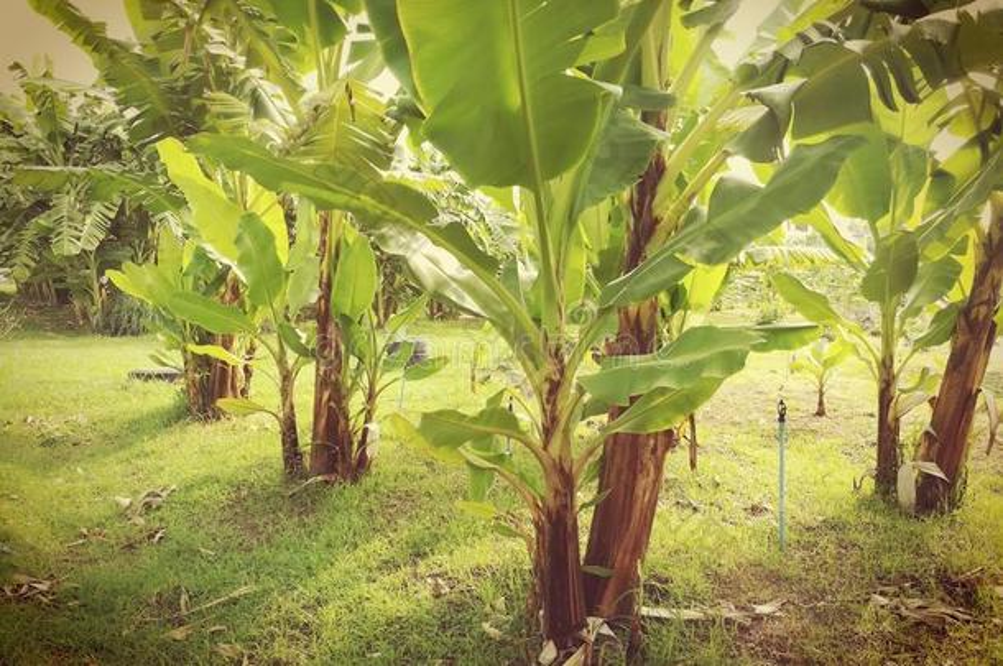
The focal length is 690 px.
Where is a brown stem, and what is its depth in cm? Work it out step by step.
Pixel: (630, 449)
Edges: (615, 612), (655, 114)
Size in the image = sqrt((655 - 615)**2 + (612 - 114)**2) = 500 px
True size ~ 204.1 cm
Distance = focal length * true size / size in the image = 690 * 204.1 / 500 = 281.7 cm
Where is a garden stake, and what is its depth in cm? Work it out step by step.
Pixel: (781, 466)
Edges: (781, 398), (781, 551)
Size in the image = 551 - 398 = 153 px
True size ~ 74.1 cm
Distance = focal length * true size / size in the image = 690 * 74.1 / 153 = 334.2 cm
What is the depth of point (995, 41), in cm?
247.6
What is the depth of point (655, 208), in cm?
272.0
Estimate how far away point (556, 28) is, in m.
2.032
